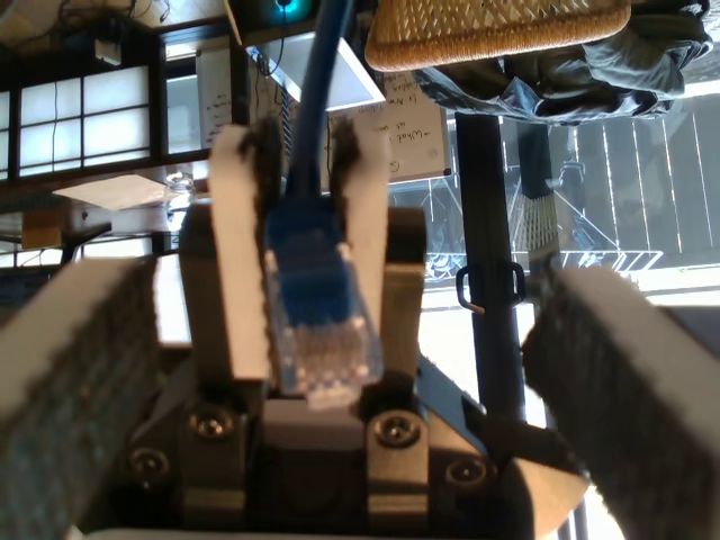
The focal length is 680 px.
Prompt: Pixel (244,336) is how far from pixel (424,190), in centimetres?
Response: Looks like 250.8 cm.

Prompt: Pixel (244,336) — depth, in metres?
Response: Maybe 0.108 m.

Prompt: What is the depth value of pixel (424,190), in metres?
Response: I'd estimate 2.580 m.

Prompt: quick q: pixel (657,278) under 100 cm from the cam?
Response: No.

